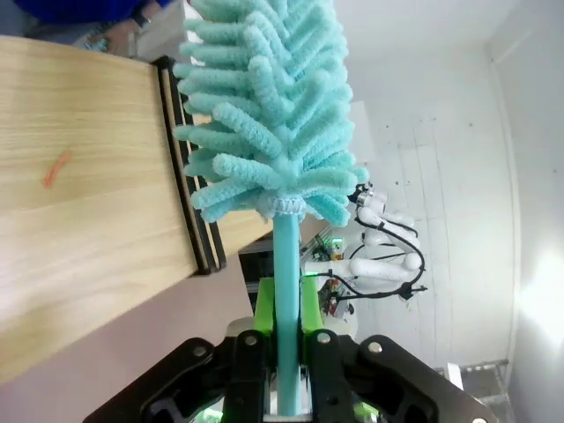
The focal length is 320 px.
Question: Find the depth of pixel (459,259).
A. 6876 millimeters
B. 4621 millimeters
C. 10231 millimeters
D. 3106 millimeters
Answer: D. 3106 millimeters

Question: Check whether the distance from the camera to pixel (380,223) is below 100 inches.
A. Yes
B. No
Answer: A. Yes

